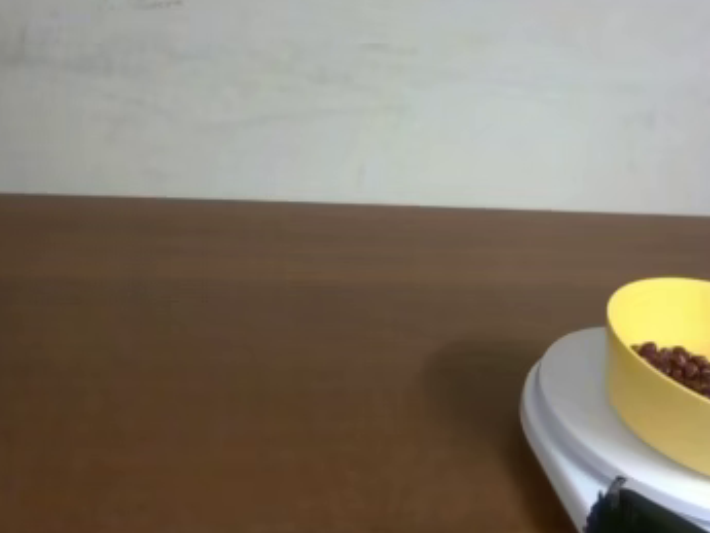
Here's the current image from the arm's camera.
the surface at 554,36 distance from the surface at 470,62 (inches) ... 3.0
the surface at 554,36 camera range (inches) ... 23.6
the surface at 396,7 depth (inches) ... 22.1
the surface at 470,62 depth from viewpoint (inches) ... 23.5
